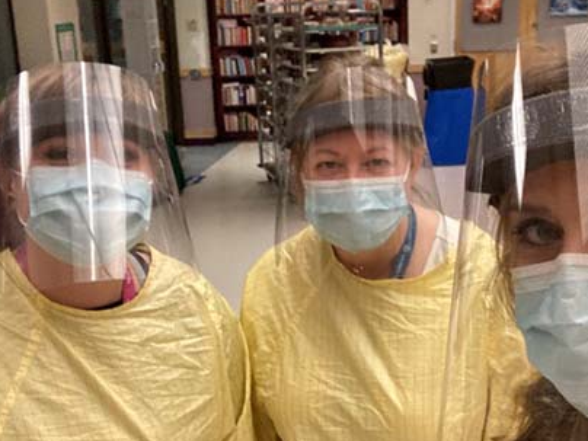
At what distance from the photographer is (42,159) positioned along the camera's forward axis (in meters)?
1.38

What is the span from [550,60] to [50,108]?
2.66ft

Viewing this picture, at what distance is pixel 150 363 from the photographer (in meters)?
1.39

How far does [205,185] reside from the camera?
8.93m

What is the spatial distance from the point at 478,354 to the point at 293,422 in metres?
0.50

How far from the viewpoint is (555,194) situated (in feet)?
2.86

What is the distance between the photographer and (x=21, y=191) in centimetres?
138

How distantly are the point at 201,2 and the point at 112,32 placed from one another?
2663mm

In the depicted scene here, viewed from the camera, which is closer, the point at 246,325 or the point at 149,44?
the point at 246,325

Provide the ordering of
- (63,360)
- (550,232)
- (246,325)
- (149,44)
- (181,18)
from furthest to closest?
(181,18) → (149,44) → (246,325) → (63,360) → (550,232)

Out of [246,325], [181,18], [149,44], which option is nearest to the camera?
[246,325]

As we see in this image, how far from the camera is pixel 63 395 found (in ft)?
4.34

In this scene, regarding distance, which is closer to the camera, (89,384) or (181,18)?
(89,384)

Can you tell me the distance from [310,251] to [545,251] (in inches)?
32.5

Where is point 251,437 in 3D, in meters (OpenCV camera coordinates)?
(-0.08, 0.39, 1.51)

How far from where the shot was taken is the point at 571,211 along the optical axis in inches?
33.5

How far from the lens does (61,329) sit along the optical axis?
52.6 inches

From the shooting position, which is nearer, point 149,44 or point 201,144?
point 149,44

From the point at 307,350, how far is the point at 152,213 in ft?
1.22

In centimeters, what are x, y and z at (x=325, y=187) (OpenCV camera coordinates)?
(6, -6, 163)

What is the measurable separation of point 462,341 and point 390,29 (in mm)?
10282

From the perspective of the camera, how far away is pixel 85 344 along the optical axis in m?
1.34

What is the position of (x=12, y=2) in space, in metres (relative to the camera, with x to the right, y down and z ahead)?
(-2.08, -1.61, 6.48)
